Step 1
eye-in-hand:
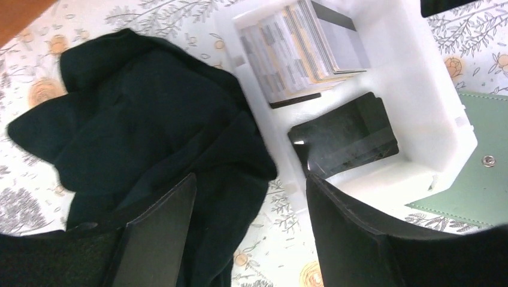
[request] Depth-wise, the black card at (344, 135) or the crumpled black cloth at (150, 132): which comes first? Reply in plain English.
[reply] The crumpled black cloth is in front.
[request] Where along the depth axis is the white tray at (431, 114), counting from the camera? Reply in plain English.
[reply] 7.0 inches from the camera.
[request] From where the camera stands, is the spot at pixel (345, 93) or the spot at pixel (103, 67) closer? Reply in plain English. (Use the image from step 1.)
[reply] The spot at pixel (103, 67), I think.
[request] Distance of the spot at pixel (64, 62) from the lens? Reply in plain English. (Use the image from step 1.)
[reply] The camera is 8.2 inches from the spot at pixel (64, 62).
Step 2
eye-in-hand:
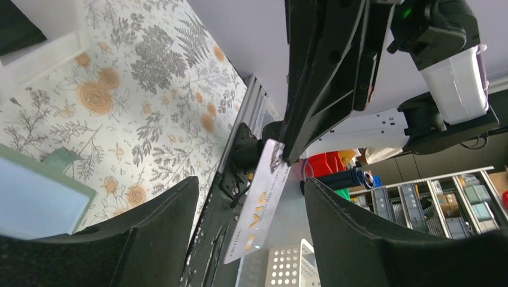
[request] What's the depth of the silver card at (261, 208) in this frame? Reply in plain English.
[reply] I'd estimate 7.2 inches.
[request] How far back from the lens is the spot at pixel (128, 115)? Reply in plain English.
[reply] About 14.7 inches.
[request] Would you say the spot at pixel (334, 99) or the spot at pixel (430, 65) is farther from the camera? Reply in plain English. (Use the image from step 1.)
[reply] The spot at pixel (334, 99) is the more distant one.
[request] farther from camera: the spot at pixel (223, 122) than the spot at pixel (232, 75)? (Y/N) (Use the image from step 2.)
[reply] N
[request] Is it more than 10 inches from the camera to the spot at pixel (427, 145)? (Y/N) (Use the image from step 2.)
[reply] Y
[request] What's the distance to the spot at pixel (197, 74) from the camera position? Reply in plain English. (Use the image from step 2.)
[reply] I'd say 21.4 inches.
